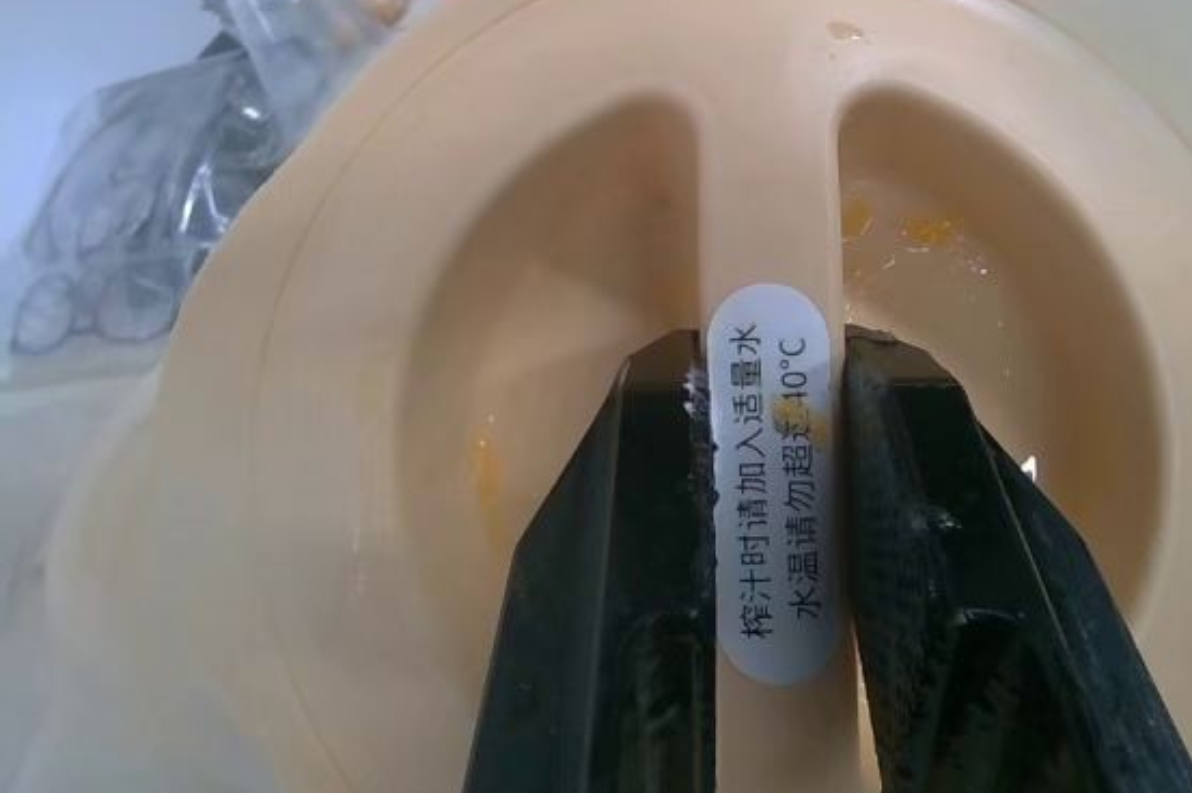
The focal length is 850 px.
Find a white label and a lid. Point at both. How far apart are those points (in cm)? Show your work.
White label: at (766, 339), depth ~ 8.8 cm
Lid: at (852, 104), depth ~ 10.2 cm
Difference across the image ~ 3.0 cm
Depth difference = 10.2 - 8.8 = 1.4 cm
Straight-line distance = sqrt(difference across the image**2 + depth difference**2) = sqrt(3.0**2 + 1.4**2) = 3.3 cm
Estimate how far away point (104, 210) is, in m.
0.501
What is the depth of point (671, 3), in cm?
10.6
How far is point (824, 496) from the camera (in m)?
0.084
